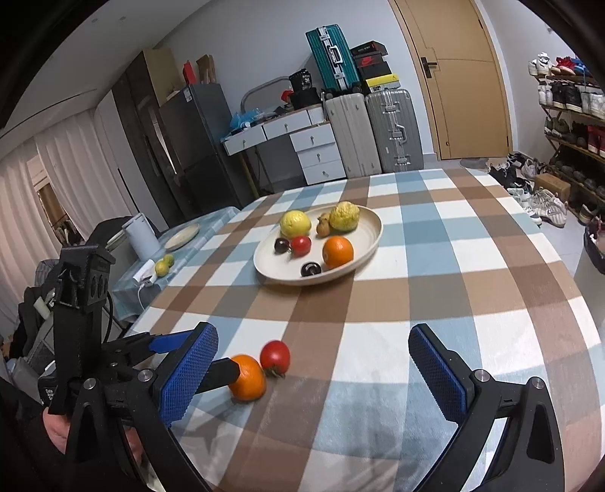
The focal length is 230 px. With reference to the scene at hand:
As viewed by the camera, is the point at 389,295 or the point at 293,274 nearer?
the point at 389,295

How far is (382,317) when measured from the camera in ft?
0.73

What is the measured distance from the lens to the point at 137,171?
228.9cm

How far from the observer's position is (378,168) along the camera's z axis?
5.721ft

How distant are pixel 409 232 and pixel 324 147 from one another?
5.488ft

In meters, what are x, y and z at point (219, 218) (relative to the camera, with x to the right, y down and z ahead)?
(-0.453, -0.210, 1.049)

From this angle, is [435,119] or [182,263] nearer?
[182,263]

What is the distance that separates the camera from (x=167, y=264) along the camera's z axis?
0.73 m

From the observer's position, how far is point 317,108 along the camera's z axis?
5.189 ft

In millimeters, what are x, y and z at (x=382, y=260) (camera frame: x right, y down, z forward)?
(91, -2, 296)

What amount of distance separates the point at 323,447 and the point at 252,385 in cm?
7.7

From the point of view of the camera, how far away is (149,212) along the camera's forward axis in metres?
2.69

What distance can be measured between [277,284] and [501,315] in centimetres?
28.3

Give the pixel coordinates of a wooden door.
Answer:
[465,79]

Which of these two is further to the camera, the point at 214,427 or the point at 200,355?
the point at 214,427

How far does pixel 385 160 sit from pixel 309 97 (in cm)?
81.5

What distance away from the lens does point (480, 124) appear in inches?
62.90

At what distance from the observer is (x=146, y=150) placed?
207.2 centimetres
